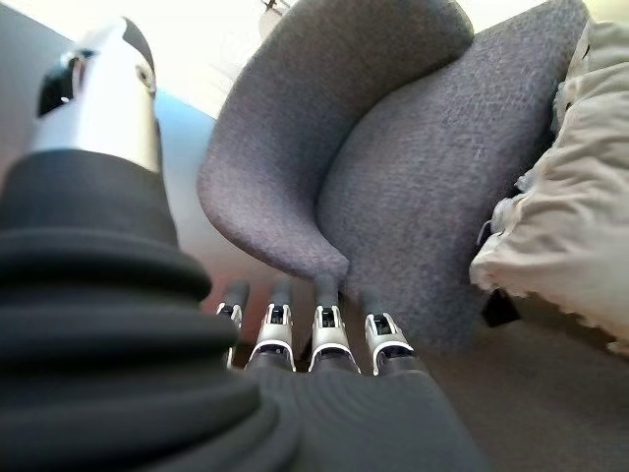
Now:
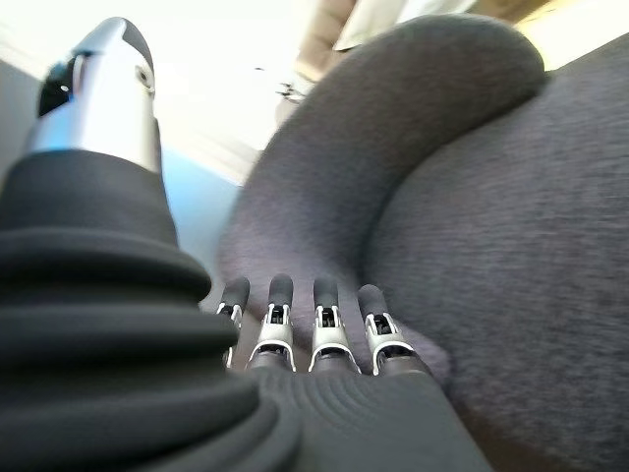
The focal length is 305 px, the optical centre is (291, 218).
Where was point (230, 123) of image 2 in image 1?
[213, 36]
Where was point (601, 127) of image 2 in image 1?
[473, 103]
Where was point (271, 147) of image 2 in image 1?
[241, 81]
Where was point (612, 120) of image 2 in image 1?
[481, 98]
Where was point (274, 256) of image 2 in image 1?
[241, 186]
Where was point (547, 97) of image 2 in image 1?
[459, 64]
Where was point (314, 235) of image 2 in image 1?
[278, 168]
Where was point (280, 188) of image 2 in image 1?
[250, 123]
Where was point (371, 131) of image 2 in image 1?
[330, 73]
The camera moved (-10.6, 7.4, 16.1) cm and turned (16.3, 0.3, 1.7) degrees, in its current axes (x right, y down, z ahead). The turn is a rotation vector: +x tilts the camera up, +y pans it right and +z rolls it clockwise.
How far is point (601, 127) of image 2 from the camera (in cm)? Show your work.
Same point in image 1: (473, 103)
Lens distortion: too large to triangulate
Depth by eye ≈ 42.0 cm
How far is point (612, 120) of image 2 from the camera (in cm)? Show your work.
Same point in image 1: (481, 98)
Lens distortion: too large to triangulate
Depth by eye ≈ 41.2 cm
